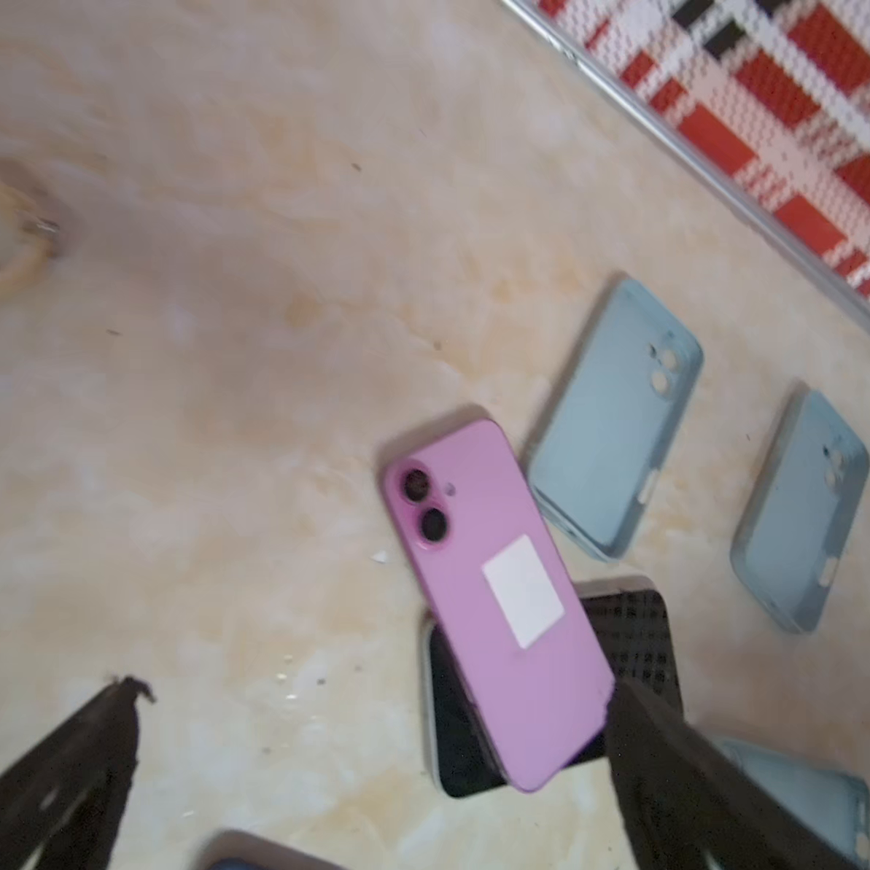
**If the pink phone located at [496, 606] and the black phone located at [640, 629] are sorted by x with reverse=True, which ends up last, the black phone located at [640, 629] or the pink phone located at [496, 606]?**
the pink phone

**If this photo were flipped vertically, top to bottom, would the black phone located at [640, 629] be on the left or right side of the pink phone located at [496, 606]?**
right

